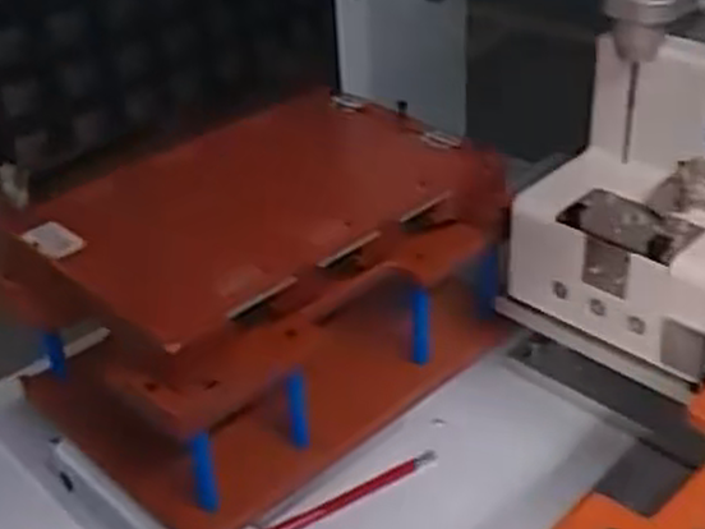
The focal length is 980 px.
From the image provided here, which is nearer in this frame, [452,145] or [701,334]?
[701,334]

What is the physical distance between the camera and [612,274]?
0.520 metres

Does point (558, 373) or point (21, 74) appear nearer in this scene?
point (558, 373)

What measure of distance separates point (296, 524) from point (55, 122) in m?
1.804

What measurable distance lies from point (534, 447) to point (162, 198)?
0.916 feet

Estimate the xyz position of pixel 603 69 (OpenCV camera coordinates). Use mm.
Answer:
(144, -112, 559)

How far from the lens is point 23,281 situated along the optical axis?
1.785 ft

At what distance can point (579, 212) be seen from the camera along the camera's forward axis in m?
0.530

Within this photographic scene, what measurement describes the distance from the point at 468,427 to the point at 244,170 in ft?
0.722

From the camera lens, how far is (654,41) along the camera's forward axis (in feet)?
1.466

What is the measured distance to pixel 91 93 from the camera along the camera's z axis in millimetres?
2227

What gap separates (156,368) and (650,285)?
10.01 inches

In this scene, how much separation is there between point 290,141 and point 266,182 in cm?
5.1

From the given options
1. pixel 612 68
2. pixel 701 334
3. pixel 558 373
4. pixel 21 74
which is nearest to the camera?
pixel 701 334

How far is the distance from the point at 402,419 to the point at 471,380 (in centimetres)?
6.5

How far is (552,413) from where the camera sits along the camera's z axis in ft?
2.102

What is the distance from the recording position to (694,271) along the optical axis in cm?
48.7

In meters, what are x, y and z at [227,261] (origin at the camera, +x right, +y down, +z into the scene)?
(-0.065, -0.002, 0.510)

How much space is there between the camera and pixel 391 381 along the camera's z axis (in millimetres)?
625

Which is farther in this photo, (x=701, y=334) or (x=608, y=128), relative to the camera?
(x=608, y=128)

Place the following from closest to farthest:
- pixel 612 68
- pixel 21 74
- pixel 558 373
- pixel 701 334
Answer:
pixel 701 334 → pixel 612 68 → pixel 558 373 → pixel 21 74

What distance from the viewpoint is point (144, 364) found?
0.483 meters

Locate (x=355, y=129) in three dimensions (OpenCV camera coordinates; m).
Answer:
(0.002, -0.086, 0.627)
